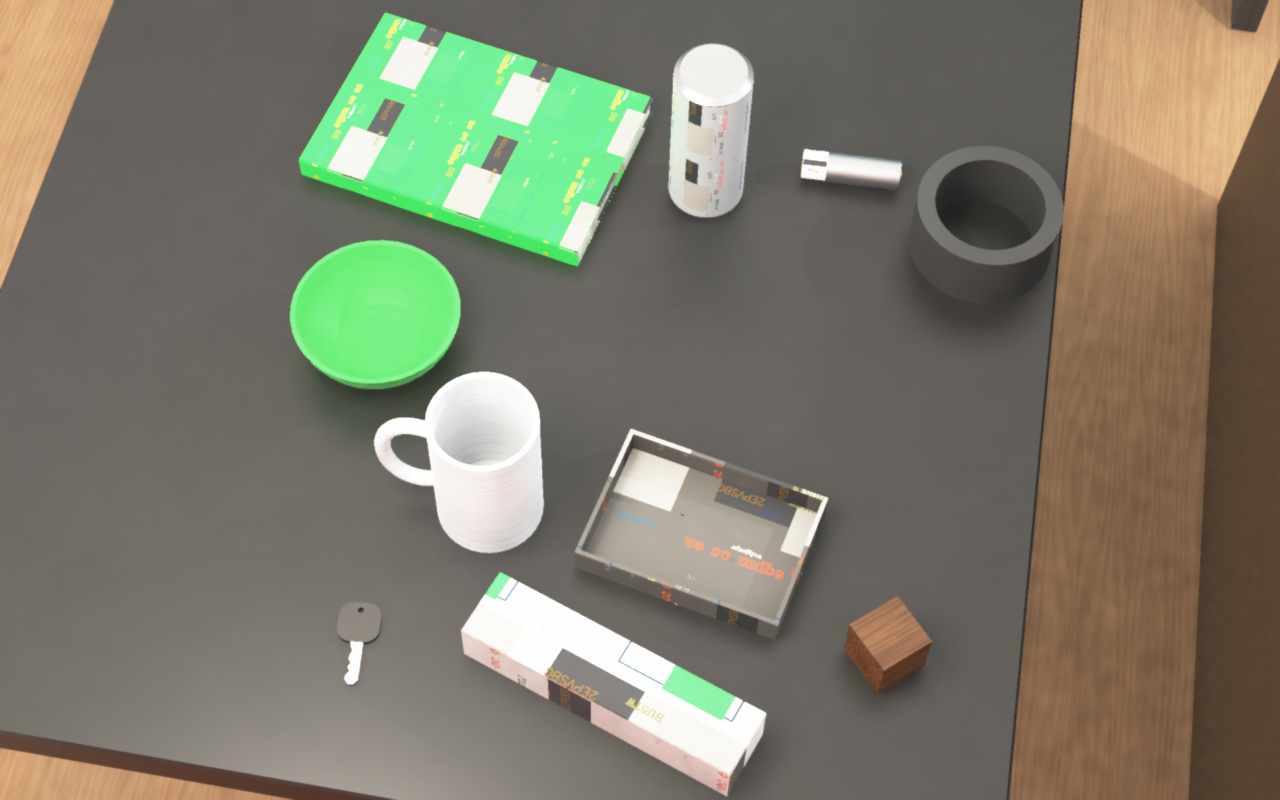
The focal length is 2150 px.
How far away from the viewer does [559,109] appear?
5.075 feet

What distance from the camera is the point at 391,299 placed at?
58.04 inches

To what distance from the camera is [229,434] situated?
4.679 ft

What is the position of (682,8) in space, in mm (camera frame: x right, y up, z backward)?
(32, 295, -1619)

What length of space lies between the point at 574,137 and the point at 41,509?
45.1cm

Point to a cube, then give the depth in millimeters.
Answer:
(887, 644), 1317 millimeters

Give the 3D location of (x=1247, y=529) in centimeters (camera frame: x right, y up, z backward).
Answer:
(56.6, -12.1, -200.2)

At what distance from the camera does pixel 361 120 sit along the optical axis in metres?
1.54

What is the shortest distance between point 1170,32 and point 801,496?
137.8 cm

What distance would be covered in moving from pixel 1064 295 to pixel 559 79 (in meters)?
0.97

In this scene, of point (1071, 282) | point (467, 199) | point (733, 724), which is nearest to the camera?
point (733, 724)

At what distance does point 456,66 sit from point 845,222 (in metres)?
0.31

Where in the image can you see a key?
(358, 632)

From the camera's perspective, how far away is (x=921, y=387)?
1453 millimetres

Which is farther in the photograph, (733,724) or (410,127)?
(410,127)

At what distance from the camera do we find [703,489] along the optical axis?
1.41 metres

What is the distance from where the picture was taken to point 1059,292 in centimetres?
236.8

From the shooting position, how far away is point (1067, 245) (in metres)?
2.40

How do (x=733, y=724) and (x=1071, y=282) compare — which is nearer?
(x=733, y=724)
